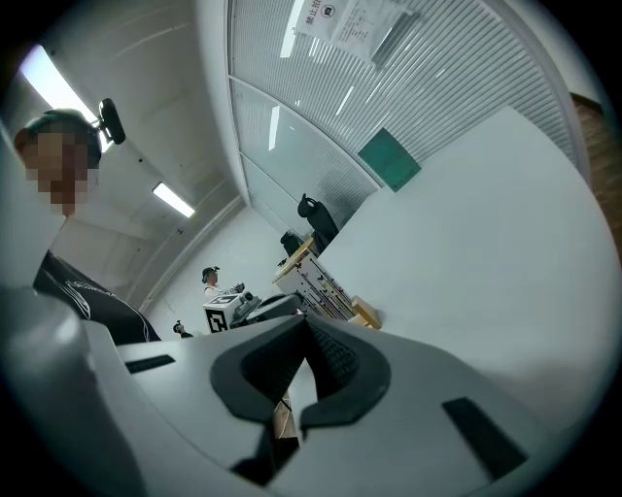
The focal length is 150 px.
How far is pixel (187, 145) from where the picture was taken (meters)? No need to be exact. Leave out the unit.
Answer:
2.0
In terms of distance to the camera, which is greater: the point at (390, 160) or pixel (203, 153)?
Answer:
pixel (203, 153)
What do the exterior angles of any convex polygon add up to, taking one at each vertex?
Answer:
They always add up to 360 degrees.
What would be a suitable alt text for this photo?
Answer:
A fisheye view from a gripper shows its dark jaws over a white surface, with a green square nearby and a person with a blurred face at the left.
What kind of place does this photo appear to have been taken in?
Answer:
It looks like an indoor workspace with white walls, ceiling strip lights and ribbed translucent partition panels.
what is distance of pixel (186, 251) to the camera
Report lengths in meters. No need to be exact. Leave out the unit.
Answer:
3.3
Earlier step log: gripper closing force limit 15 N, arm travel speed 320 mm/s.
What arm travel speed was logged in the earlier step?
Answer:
320 mm/s
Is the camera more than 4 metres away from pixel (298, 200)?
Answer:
No.
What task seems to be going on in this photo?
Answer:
A person seems to be operating or demonstrating with a gripper at a white table, though the exact task isn't clear.
